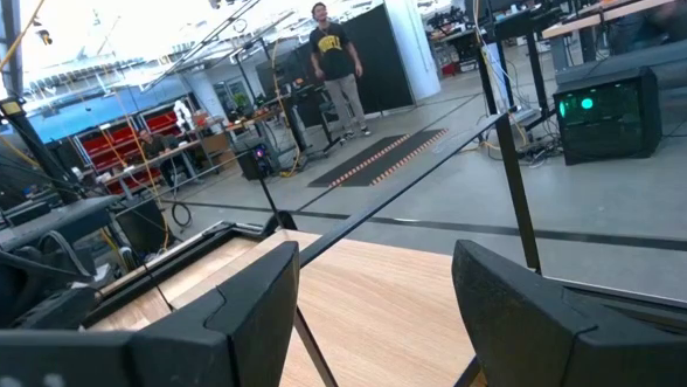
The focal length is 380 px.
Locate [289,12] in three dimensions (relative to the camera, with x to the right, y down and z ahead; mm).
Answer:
(-672, -2230, 4633)

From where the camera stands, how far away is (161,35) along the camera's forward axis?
4316mm

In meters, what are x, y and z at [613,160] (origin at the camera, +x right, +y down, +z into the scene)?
(1.555, -0.188, 2.176)

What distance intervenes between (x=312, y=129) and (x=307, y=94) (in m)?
0.54

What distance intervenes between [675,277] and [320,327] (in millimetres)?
1485

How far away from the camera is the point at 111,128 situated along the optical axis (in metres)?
4.22

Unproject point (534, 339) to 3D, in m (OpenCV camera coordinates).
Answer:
(0.034, 0.026, 0.068)

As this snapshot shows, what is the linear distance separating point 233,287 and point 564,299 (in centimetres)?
6.3

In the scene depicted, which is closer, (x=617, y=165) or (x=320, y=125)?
(x=617, y=165)

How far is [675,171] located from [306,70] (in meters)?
3.52

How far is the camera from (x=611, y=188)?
193.0 centimetres

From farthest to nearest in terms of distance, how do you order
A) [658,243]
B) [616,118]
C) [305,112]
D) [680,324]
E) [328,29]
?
[305,112]
[328,29]
[616,118]
[658,243]
[680,324]

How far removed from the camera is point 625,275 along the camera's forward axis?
138.5 centimetres

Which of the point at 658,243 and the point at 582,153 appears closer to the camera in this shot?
the point at 658,243

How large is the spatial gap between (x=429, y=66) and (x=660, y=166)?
322.1 cm

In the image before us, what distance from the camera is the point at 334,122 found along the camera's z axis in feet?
15.37

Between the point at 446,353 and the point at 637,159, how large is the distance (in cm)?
239.2

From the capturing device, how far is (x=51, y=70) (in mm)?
3996

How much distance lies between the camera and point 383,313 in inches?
14.15

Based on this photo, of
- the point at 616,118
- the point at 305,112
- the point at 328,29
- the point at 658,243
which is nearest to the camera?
the point at 658,243

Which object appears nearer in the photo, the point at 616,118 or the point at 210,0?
the point at 616,118

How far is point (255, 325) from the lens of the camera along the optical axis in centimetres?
6.9

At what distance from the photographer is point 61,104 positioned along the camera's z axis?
415.6 centimetres
